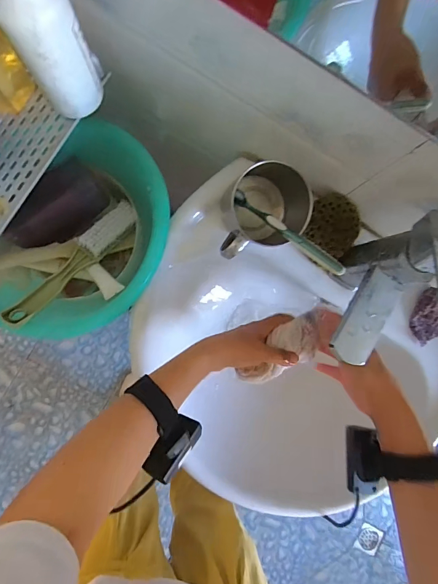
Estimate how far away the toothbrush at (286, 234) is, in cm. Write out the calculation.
Edge pixels: (234, 196), (343, 273)
Physical span parallel to the image plane ≈ 15.6 cm
Span in pixels = sqrt((343 - 234)^2 + (273 - 196)^2) = 133 px
Focal length ≈ 350 px
Distance from the camera = focal length * physical span / span in pixels = 350 * 15.6 / 133 = 41.1 cm
